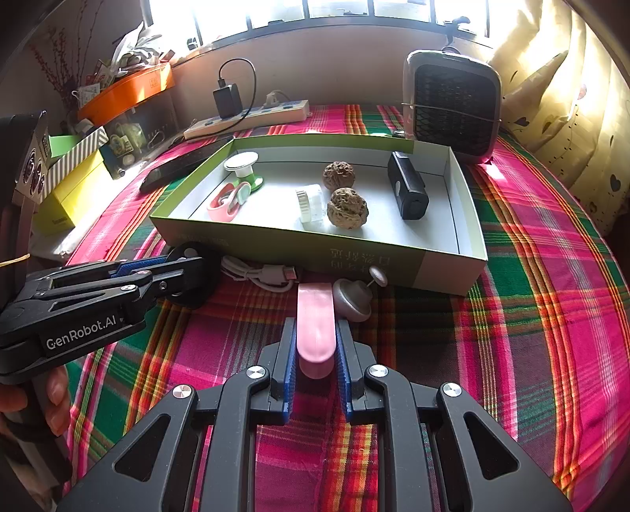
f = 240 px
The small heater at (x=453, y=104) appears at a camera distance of 18.5 centimeters.
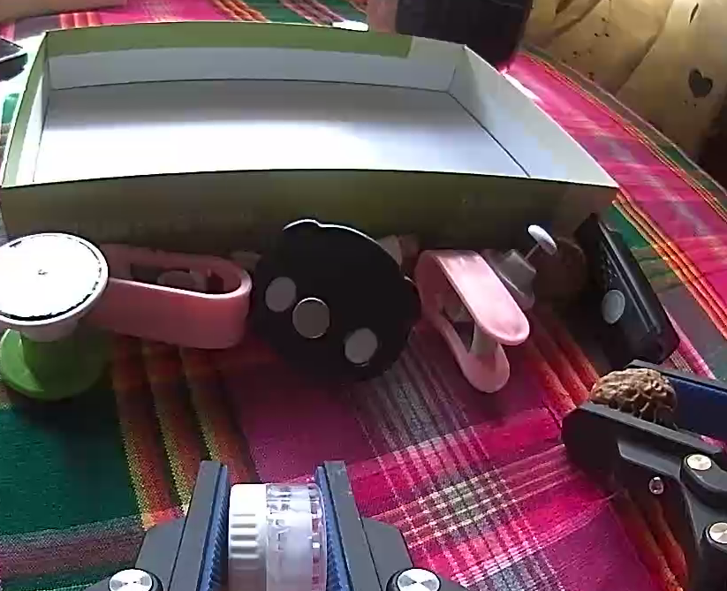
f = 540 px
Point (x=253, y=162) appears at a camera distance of 22.0 centimeters.
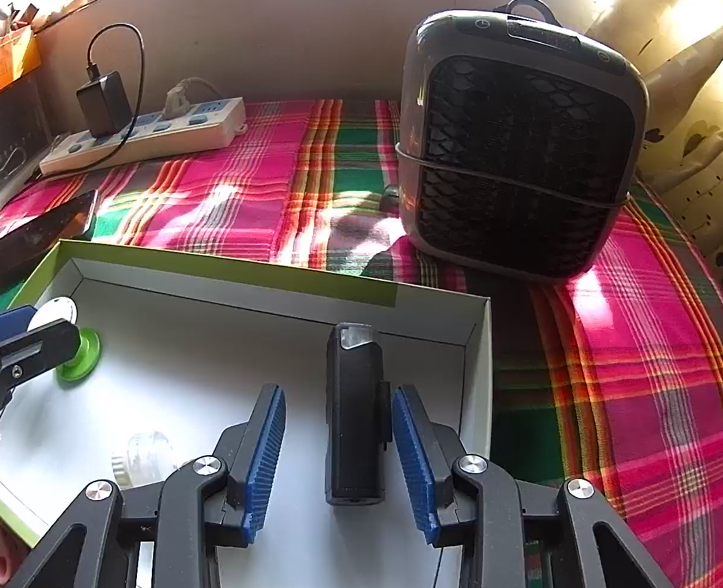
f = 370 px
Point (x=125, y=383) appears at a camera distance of 14.9 centimeters.
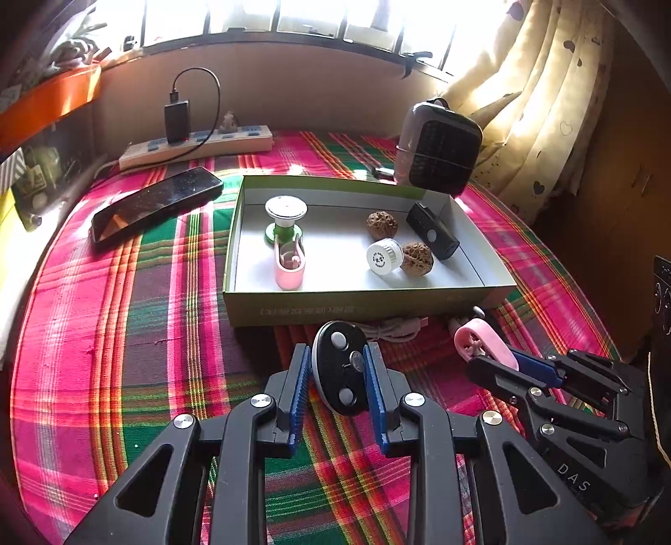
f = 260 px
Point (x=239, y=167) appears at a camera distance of 30.8 centimeters.
